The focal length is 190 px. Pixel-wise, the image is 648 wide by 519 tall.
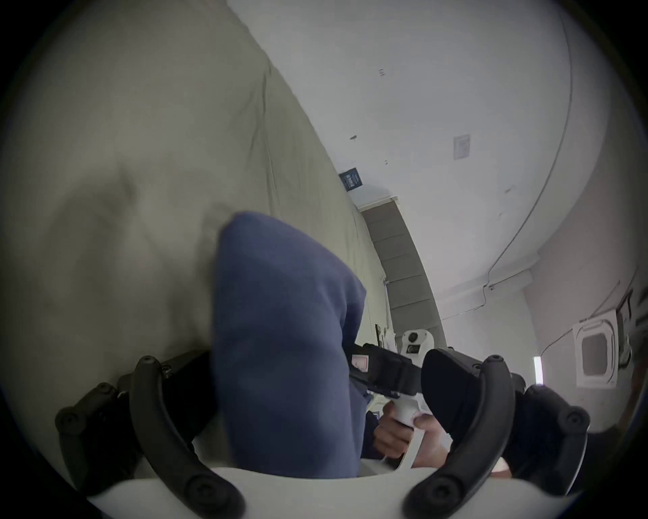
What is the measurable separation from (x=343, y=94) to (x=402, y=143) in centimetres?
49.8

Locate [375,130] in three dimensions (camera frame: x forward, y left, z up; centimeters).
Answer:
(93.8, -30.4, 76.4)

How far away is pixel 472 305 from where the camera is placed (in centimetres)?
370.2

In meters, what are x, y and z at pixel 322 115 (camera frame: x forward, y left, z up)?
(0.841, 0.011, 0.776)

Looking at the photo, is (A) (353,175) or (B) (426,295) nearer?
(B) (426,295)

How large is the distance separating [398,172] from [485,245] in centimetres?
227.0

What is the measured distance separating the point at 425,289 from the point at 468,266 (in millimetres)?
2842

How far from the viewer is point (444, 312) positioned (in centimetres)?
399.0

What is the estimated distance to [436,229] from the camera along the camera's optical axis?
73.73 inches

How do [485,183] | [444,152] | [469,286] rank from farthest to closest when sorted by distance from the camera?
[469,286]
[485,183]
[444,152]

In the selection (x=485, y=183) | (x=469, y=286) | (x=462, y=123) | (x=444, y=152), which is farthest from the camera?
(x=469, y=286)

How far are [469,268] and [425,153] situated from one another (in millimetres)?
2968

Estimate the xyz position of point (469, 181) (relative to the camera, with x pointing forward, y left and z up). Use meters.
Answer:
(1.280, -1.276, 0.689)

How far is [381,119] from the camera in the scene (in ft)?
2.873

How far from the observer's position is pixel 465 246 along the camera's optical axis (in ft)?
7.430

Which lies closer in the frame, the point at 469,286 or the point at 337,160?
the point at 337,160

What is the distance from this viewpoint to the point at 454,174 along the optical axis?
1.224m

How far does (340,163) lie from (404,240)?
2.146ft

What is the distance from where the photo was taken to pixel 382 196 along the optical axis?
4.681 ft

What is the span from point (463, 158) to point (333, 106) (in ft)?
3.486

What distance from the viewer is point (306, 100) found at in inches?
29.56

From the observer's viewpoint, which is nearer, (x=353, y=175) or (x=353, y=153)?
(x=353, y=153)

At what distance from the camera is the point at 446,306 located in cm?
402.2
